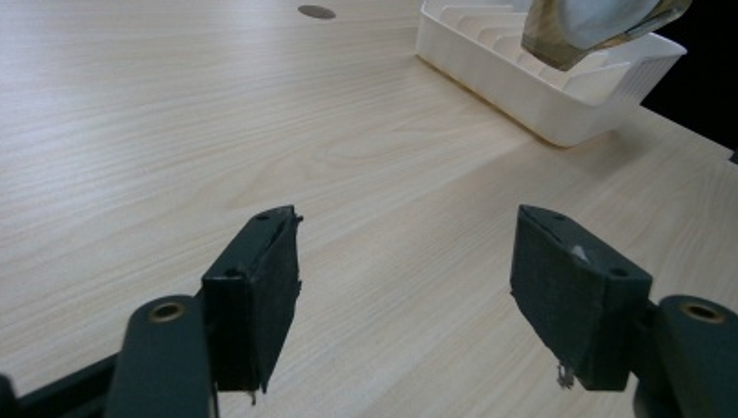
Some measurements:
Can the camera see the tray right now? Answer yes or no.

Yes

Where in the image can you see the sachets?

No sachets in view, so I can't say.

